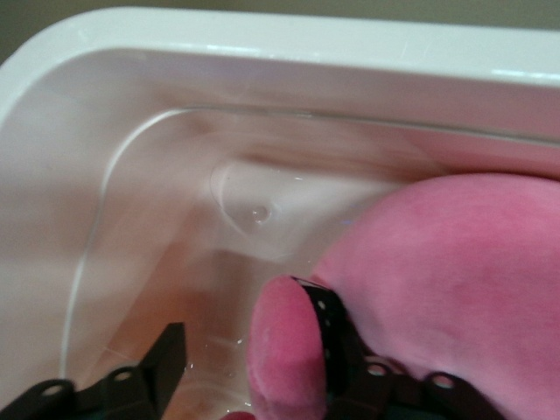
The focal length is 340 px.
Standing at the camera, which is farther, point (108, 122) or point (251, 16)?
point (108, 122)

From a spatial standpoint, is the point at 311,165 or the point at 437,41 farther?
the point at 311,165

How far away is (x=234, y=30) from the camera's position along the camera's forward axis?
0.081 m

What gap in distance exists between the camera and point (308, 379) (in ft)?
0.385

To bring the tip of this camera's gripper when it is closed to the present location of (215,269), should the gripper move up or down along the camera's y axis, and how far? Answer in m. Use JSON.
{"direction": "up", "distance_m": 0.021}

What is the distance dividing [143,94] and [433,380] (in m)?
0.134

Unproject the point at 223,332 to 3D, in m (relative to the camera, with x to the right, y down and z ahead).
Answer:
(-0.040, 0.083, 0.232)

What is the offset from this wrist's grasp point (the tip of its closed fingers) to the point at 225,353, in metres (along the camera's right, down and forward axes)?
(-0.028, 0.038, 0.069)

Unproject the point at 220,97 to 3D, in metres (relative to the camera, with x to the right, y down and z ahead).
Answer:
(-0.021, -0.039, 0.115)

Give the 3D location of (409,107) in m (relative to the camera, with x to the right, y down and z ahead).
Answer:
(0.034, -0.028, 0.090)

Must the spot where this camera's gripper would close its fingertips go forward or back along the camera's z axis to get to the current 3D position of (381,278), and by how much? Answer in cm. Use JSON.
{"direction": "back", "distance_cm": 3.2}

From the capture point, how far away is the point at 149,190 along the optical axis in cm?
17.3

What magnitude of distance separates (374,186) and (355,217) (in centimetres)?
2.3

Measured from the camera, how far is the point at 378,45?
73mm

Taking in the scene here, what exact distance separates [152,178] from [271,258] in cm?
9.4

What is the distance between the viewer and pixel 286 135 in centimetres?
15.2

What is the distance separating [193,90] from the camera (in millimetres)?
112

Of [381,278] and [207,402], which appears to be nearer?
[381,278]

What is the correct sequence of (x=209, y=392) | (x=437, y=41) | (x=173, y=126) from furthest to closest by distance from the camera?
(x=209, y=392), (x=173, y=126), (x=437, y=41)

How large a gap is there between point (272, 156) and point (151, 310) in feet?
0.388

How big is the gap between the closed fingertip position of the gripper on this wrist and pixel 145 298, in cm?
7.6

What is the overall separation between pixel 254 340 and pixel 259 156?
11.8 cm

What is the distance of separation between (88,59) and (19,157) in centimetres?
4.2

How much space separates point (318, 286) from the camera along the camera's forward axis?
5.83 inches

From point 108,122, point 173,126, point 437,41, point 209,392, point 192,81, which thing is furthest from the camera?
point 209,392

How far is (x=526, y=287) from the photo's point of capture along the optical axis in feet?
0.352

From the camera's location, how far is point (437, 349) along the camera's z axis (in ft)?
0.385
